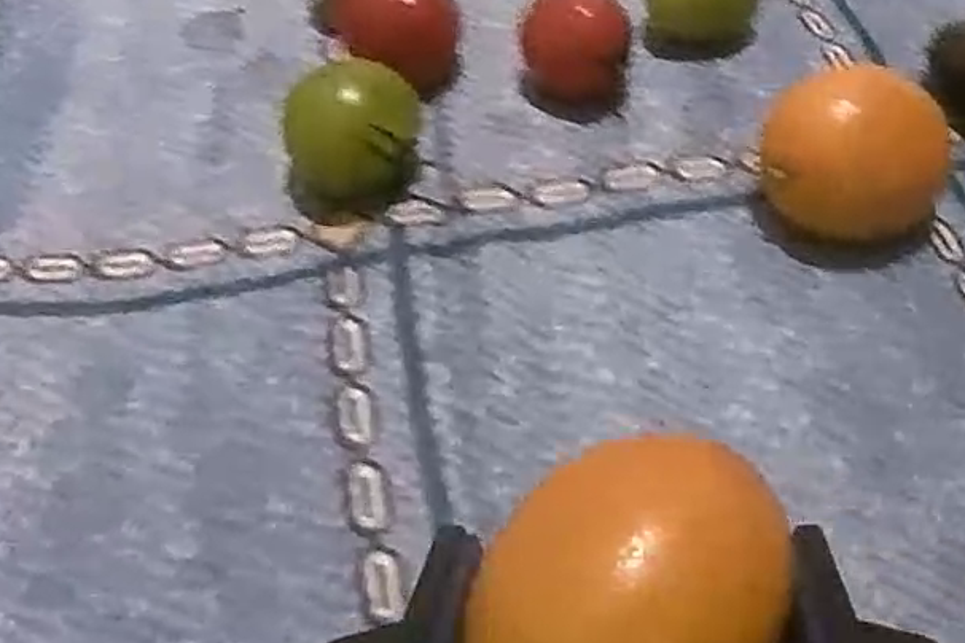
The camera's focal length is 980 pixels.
Q1. From the camera's view, a person staring at the red tomato near (574,40) hears 'look at the green tomato near (354,112)'. Which way do they turn, right or left?
A1. left

Q2. Rotate the picture so its left edge becomes the top. Is the red tomato near (574,40) now above or below the green tomato near (354,112)?
A2. below

Q3. Suppose a half-photo thumbnail must exclude the small orange near (857,140). Which half, left or right, should it show?
A3. left

Q4. Panning which way, right or left, would be sensible if you want the small orange near (857,140) centred in the shot?
A4. right

